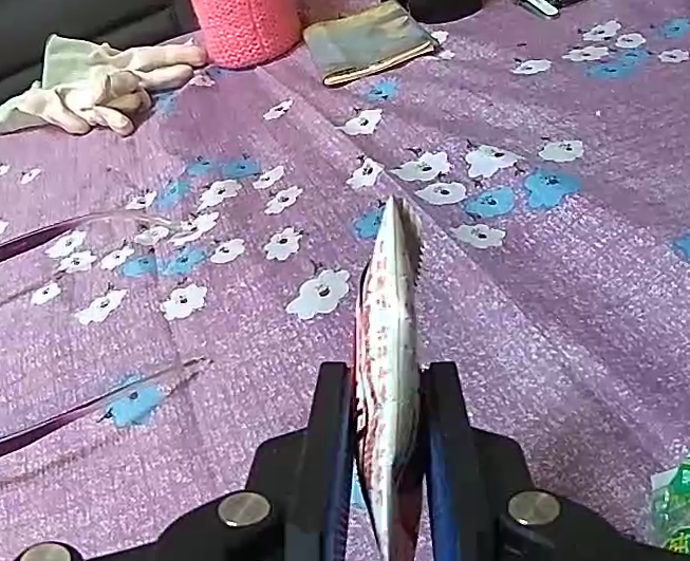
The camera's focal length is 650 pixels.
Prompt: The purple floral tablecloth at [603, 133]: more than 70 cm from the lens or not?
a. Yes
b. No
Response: b.

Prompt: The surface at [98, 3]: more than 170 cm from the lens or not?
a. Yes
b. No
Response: b.

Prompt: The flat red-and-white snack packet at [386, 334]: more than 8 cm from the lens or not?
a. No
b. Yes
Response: b.

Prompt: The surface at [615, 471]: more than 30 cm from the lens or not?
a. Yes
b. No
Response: b.

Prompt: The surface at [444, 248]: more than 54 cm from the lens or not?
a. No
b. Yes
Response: a.

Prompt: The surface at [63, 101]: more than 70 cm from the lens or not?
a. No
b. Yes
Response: a.

